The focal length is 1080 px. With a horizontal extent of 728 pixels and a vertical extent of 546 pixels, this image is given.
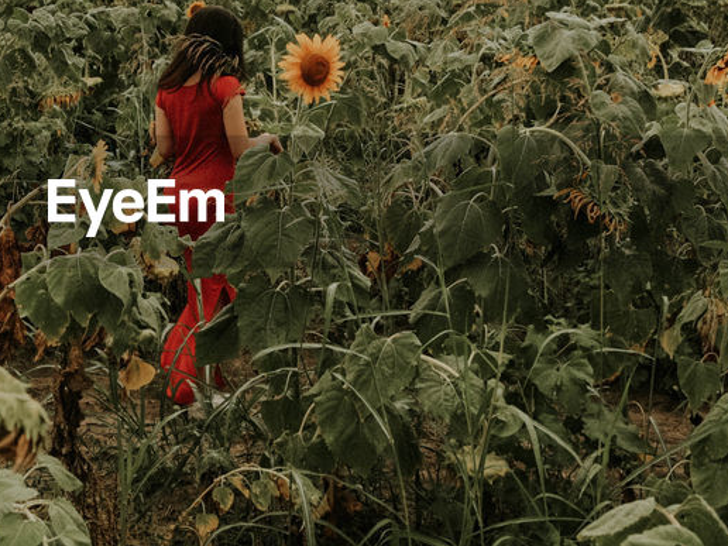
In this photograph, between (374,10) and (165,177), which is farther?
(374,10)

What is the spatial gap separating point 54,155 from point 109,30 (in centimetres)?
162

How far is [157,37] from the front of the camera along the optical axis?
7020 mm

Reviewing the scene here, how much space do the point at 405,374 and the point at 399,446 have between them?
0.94 ft

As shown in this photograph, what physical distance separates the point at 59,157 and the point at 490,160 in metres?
2.77

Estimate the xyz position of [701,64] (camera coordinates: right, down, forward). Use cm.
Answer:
(119, -75, 392)

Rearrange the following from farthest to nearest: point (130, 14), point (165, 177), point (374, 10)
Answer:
point (374, 10) > point (130, 14) > point (165, 177)

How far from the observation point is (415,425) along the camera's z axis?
2.90 metres

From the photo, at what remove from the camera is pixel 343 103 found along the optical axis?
3.83 m

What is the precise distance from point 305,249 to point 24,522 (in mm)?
1143

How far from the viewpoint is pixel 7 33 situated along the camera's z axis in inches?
188

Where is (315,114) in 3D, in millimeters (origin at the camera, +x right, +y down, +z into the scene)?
(-172, -550, 3726)

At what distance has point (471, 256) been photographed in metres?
2.78

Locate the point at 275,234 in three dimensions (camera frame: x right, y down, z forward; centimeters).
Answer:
(-22, -9, 264)

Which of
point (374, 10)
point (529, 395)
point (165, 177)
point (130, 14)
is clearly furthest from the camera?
point (374, 10)

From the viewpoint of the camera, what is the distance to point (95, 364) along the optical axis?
3465 millimetres

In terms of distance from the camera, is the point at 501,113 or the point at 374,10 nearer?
the point at 501,113

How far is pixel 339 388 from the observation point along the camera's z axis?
259 cm

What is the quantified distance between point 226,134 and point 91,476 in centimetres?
170

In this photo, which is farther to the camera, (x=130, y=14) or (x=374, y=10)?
(x=374, y=10)

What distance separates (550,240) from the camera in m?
2.87

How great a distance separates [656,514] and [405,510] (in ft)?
4.65

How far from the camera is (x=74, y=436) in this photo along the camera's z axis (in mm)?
3025
